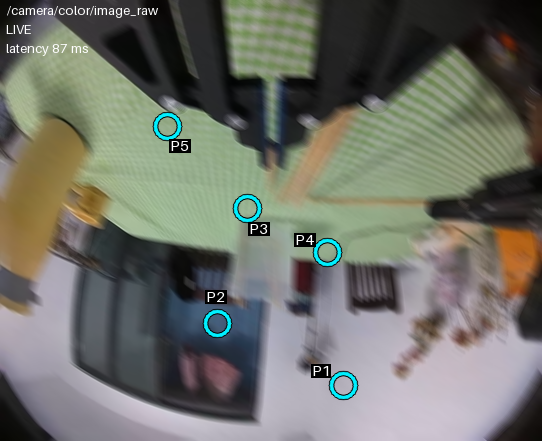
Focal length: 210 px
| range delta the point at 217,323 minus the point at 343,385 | 1.608 meters |
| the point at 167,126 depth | 0.224 meters |
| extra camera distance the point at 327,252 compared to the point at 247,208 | 0.271 meters |
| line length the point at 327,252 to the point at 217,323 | 2.780 meters |
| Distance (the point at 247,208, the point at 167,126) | 0.239 meters |
